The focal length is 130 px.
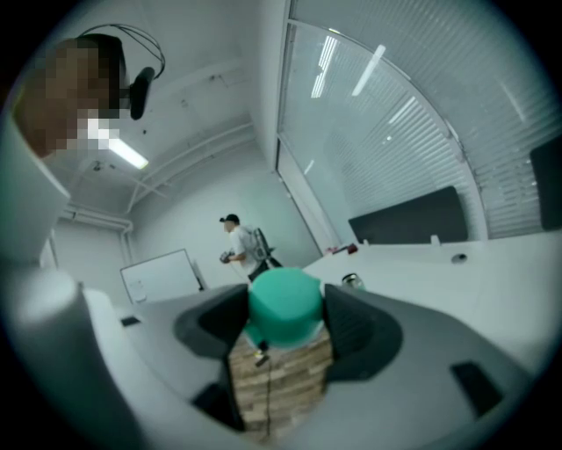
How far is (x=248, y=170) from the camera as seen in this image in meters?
2.802

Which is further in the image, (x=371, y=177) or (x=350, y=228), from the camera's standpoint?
(x=350, y=228)

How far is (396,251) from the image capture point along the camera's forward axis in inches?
24.28

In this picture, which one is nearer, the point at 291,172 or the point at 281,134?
the point at 281,134

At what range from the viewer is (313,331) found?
79mm

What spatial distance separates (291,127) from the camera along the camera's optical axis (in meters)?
1.234

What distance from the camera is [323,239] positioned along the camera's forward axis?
281.6 centimetres

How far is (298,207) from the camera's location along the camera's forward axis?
247.6cm

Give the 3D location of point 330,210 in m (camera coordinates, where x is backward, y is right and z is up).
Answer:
(-1.327, 0.493, 0.114)

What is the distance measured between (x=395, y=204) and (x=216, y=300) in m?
0.856

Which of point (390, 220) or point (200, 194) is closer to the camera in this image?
point (390, 220)

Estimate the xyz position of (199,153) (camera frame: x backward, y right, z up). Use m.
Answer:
(-2.477, -1.877, 1.528)

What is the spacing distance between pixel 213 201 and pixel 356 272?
9.350 feet

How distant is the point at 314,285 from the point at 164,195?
3.491 meters

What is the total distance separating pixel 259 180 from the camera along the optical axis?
98.35 inches

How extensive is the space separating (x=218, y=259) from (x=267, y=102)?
2822 millimetres

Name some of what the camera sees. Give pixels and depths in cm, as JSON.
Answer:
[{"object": "lid", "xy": [284, 306], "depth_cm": 8.0}, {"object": "bottle", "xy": [351, 281], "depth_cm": 31.7}]

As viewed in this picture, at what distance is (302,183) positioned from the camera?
2513 mm
